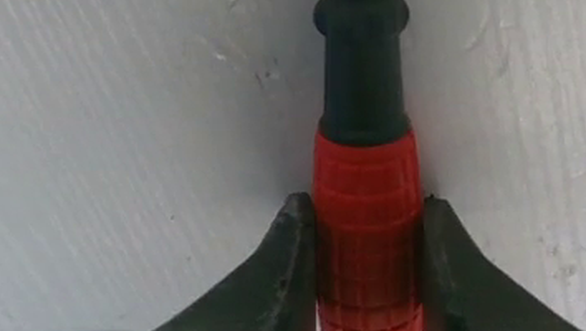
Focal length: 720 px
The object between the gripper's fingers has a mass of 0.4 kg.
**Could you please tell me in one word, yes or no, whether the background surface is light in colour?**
Yes

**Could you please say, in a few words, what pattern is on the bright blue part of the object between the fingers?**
It's red, not blue, with grid-like lines.

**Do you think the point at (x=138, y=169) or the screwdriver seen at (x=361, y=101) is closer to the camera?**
the screwdriver seen at (x=361, y=101)

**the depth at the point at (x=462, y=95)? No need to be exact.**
14 centimetres

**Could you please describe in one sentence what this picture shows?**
A red and black handle-like object is between two dark gripper fingers, in front of a pale surface with some marks on it.

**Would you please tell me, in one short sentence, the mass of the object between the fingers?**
Its mass is 0.4 kg.

